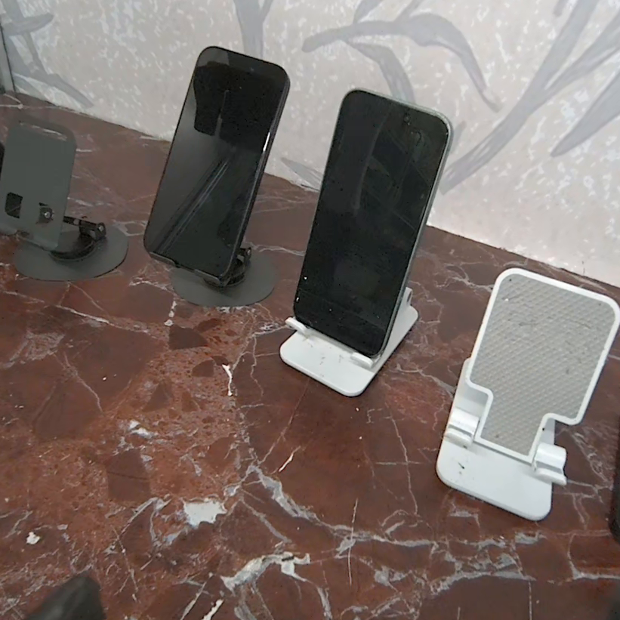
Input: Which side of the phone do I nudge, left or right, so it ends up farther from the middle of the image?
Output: right
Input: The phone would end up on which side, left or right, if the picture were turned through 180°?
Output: right
